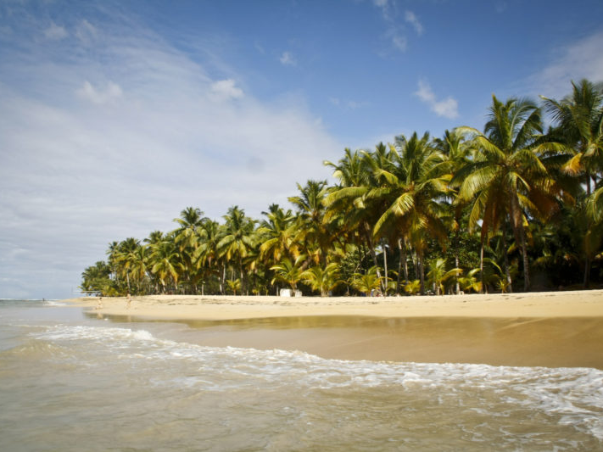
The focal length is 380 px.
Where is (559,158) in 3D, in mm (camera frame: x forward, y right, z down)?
(17128, 11750, -3088)

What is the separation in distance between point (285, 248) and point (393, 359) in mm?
27143

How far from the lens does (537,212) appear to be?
1764cm

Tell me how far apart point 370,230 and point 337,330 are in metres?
16.4

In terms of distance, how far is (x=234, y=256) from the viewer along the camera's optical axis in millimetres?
38728

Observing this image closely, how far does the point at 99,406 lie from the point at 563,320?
8.80m

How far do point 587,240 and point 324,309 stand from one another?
37.3 feet

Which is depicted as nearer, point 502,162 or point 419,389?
point 419,389

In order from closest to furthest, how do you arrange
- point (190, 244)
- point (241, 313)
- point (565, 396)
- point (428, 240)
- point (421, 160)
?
1. point (565, 396)
2. point (241, 313)
3. point (421, 160)
4. point (428, 240)
5. point (190, 244)

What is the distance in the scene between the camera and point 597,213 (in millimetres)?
14213

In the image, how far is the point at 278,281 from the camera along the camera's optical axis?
38.3 m

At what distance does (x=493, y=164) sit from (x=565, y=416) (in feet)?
53.5

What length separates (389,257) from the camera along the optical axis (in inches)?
1290

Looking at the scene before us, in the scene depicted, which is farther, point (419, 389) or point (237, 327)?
point (237, 327)

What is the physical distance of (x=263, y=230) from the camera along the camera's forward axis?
32927 millimetres

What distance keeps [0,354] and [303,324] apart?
6751 mm

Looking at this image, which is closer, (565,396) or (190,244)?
(565,396)

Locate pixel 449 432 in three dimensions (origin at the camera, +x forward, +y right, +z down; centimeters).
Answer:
(269, 106, 147)

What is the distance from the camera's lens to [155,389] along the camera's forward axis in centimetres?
428

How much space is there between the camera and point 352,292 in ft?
110

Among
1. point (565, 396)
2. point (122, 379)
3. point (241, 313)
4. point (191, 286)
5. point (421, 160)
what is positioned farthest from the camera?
point (191, 286)

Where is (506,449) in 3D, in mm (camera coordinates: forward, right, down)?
(2378, 1296, 1409)

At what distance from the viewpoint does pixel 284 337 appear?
823cm
